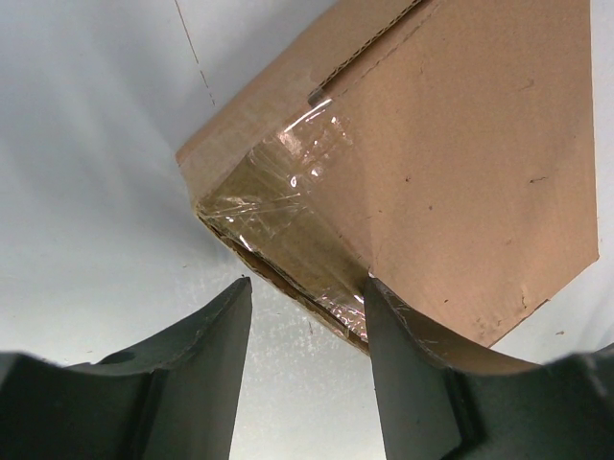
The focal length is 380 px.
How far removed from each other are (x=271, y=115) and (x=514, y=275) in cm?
15.3

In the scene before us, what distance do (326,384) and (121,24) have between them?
0.209m

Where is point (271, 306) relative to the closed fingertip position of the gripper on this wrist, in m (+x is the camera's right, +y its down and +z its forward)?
(-0.018, 0.015, 0.024)

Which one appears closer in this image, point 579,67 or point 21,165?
point 21,165

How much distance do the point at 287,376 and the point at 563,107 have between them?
0.181 meters

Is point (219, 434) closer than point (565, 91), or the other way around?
point (219, 434)

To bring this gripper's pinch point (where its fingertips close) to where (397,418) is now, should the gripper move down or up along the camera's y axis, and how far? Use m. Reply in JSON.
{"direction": "down", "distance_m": 0.028}

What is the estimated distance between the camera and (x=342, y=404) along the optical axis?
0.254 metres

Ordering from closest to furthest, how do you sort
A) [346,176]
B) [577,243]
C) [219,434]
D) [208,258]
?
[219,434]
[346,176]
[208,258]
[577,243]

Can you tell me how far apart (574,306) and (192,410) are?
0.372m

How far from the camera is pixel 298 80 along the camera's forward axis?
10.2 cm

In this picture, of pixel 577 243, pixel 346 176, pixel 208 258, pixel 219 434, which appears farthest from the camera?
pixel 577 243

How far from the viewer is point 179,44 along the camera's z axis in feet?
0.326

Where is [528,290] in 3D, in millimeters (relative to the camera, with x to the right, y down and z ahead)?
(116, 30, 203)

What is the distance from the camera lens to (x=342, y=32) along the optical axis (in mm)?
100

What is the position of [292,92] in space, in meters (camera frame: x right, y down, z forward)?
(-0.006, -0.040, 0.102)

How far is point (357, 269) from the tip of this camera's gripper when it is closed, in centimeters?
2.0

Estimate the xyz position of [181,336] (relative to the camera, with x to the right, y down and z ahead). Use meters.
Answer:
(-0.031, 0.024, 0.086)

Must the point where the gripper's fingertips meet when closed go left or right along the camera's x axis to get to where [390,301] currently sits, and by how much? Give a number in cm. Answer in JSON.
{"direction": "right", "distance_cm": 2.5}

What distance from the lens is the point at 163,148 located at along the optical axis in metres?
0.113

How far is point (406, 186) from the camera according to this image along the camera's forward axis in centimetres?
12.8

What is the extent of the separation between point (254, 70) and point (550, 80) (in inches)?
4.03

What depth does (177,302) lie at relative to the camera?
14.8cm

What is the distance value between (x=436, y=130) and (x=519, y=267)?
0.105 meters

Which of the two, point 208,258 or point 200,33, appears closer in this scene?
point 200,33

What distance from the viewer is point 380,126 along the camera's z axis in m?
0.111

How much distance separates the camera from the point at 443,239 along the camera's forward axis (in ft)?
0.494
